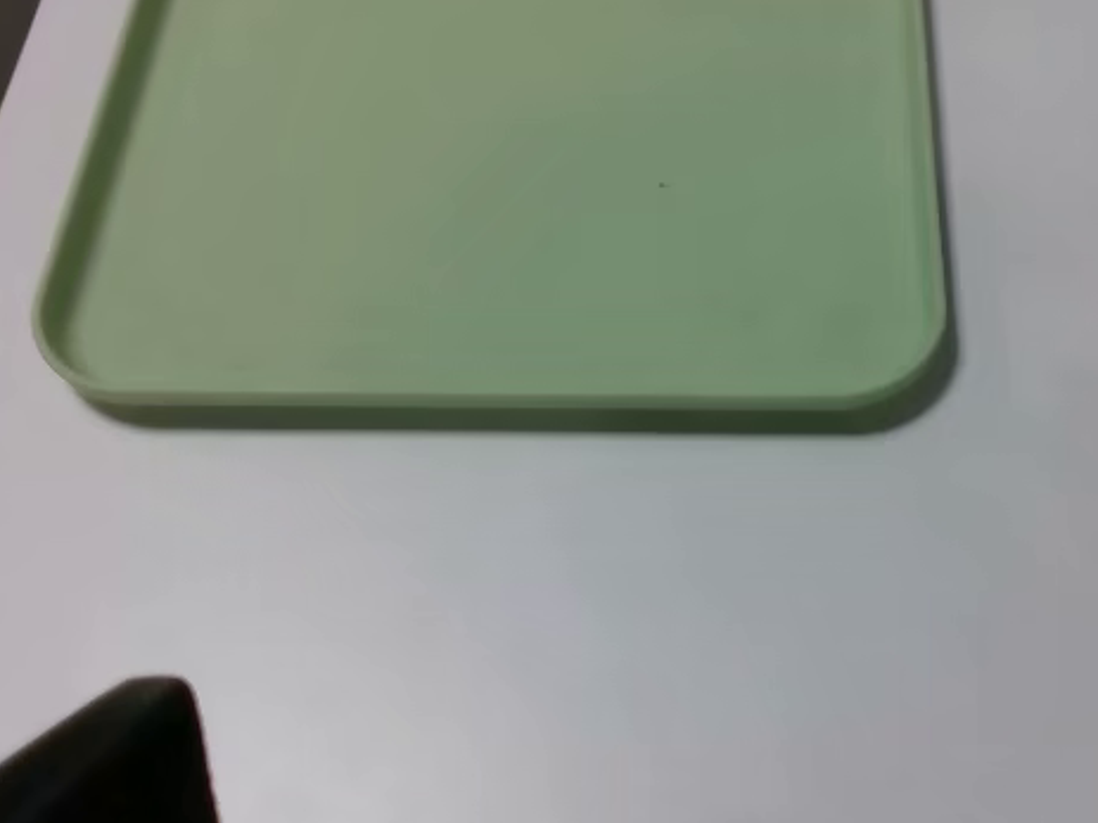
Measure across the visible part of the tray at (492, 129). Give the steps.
True size: about 25.6 cm
Edges: (96, 130), (930, 130)
Size in the image = 930 - 96 = 834 px
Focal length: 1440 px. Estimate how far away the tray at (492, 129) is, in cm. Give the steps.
Distance = focal length * true size / size in the image = 1440 * 25.6 / 834 = 44.2 cm
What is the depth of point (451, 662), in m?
0.365
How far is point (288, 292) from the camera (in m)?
0.421
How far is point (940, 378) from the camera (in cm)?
41.0
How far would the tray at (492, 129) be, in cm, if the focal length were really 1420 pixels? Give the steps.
Distance = focal length * true size / size in the image = 1420 * 25.6 / 834 = 43.6 cm
